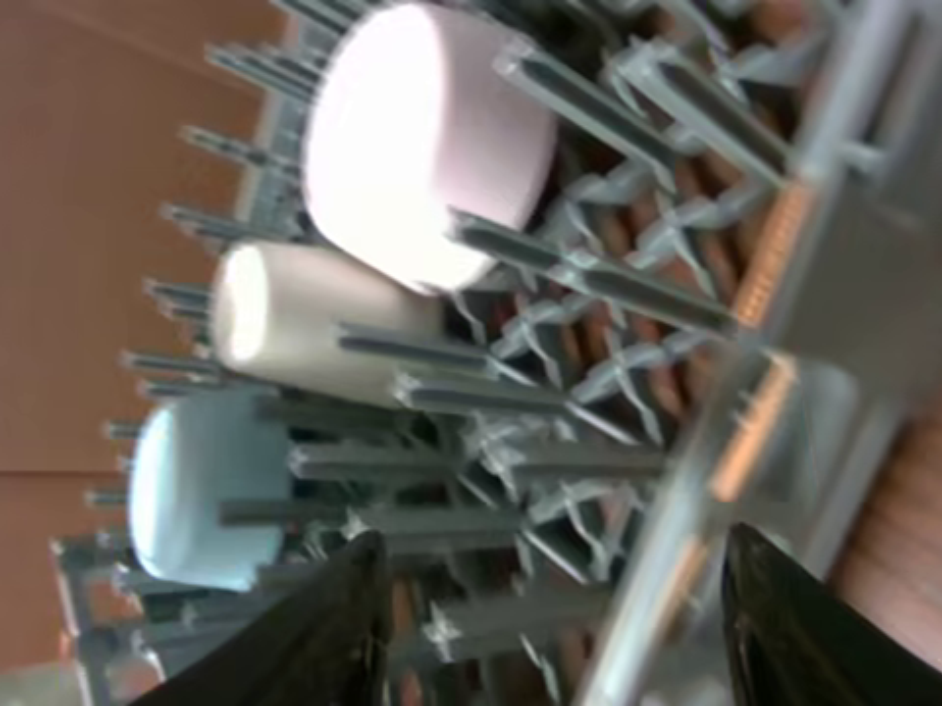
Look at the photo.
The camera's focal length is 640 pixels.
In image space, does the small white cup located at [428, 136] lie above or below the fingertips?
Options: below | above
above
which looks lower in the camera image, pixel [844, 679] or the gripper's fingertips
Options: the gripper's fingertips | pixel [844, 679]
pixel [844, 679]
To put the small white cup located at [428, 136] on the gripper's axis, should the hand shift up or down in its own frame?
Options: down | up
up
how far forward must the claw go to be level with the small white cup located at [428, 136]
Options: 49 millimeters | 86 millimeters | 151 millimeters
151 millimeters
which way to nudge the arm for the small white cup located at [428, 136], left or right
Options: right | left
left
